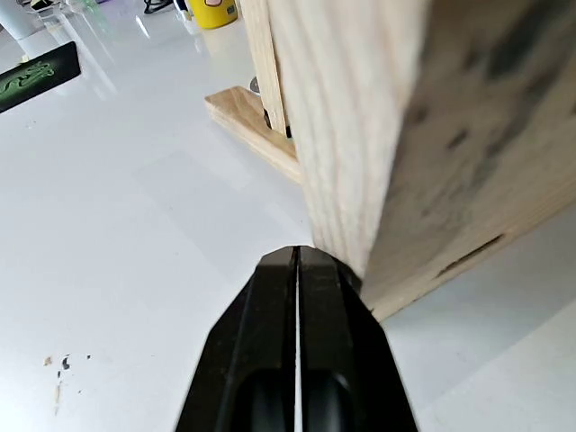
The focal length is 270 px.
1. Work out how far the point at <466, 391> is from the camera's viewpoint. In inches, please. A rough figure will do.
4 in
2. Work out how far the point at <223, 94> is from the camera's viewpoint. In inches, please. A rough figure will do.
10 in
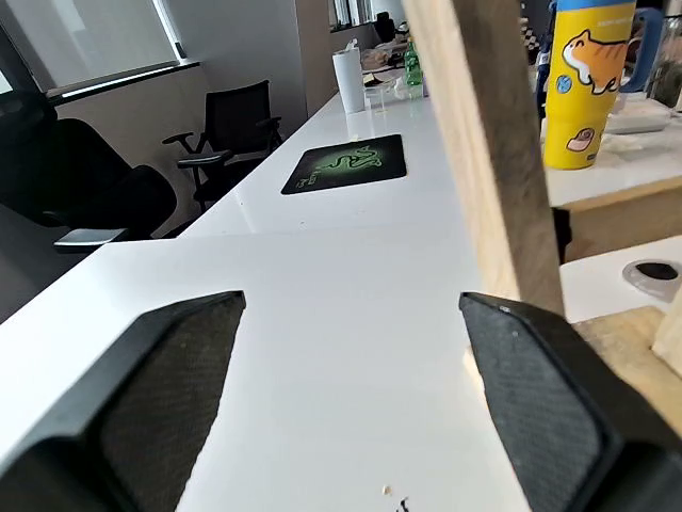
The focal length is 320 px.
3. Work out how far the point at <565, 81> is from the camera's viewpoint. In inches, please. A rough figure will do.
17 in
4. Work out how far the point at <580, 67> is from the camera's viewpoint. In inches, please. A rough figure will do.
16 in
